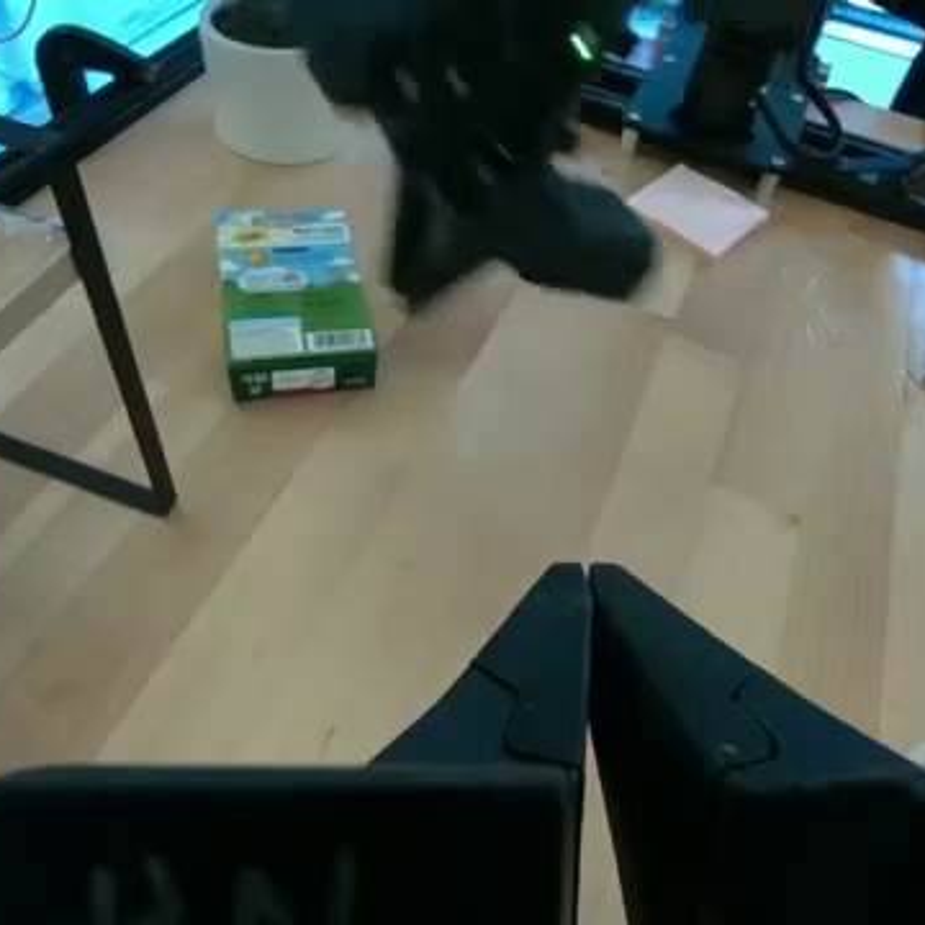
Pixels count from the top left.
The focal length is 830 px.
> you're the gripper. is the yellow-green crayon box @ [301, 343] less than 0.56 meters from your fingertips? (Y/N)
Y.
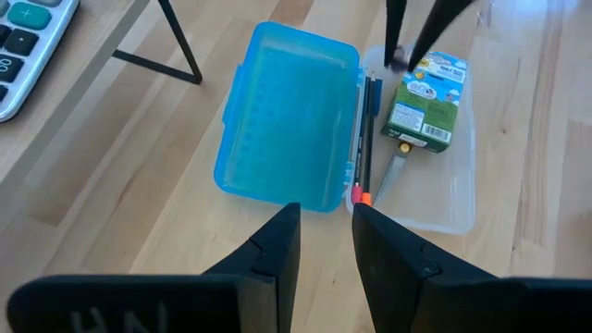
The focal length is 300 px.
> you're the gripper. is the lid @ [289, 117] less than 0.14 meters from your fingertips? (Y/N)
N.
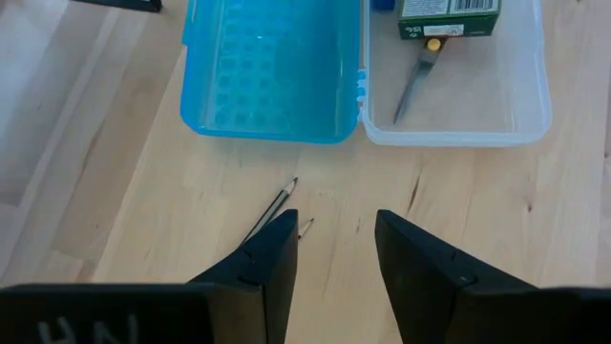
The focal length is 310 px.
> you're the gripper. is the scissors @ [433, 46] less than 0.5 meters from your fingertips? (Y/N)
Y.
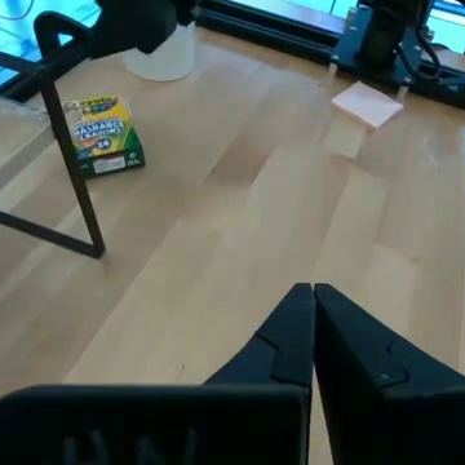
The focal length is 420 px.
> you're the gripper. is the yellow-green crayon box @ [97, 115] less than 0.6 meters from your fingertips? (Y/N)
Y.
